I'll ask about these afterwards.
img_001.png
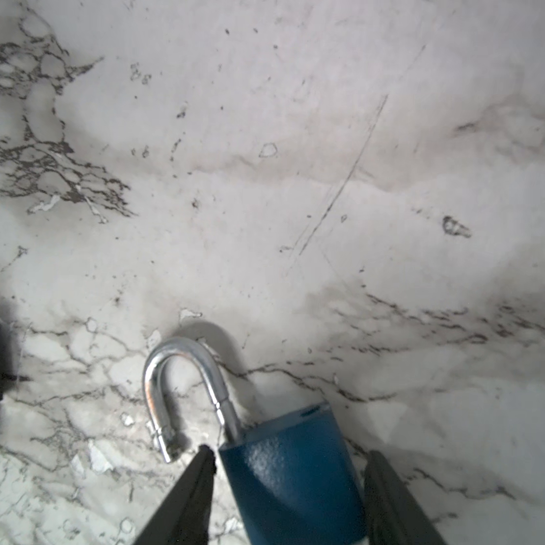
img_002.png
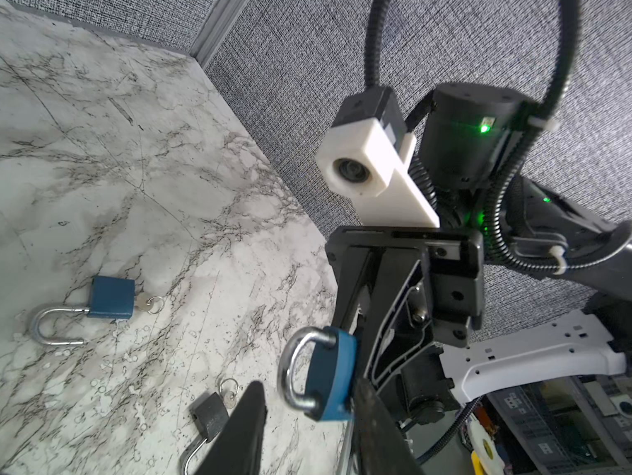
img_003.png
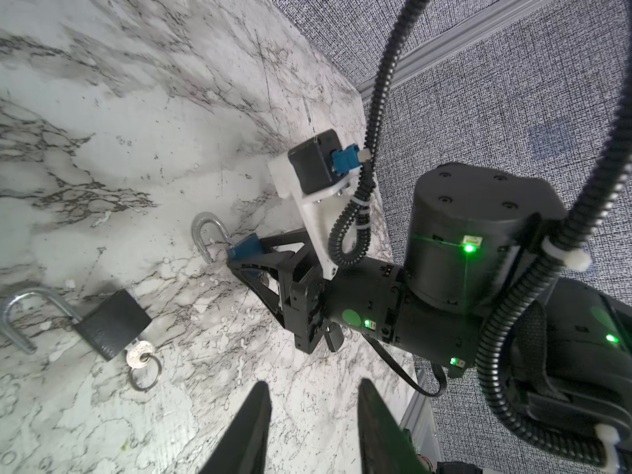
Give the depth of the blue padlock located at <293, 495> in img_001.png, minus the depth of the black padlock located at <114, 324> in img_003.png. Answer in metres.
-0.072
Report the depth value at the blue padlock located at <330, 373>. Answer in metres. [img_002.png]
0.127
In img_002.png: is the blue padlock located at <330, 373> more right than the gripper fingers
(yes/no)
Yes.
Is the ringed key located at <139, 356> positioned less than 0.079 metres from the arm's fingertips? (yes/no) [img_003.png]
No.
